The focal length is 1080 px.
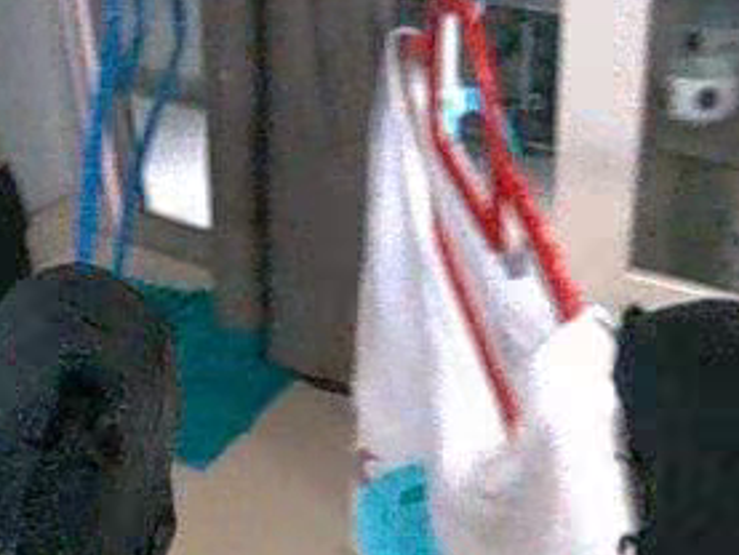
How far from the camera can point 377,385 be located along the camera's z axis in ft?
1.514

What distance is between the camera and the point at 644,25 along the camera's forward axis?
743 millimetres

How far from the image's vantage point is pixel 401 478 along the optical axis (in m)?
0.477

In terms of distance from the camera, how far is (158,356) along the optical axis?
91 millimetres

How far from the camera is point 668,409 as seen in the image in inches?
3.70

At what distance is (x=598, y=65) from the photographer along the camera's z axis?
0.765 metres

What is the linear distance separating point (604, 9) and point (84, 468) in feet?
2.368

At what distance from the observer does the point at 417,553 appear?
0.492 m

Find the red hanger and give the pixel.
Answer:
[500, 169]

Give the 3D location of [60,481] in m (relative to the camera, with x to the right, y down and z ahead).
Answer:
(-0.020, 0.013, 0.070)

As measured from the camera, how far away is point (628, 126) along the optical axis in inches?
30.81

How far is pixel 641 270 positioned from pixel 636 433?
2.545 ft

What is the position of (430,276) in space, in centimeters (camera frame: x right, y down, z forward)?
(2.0, 0.0, 36.4)
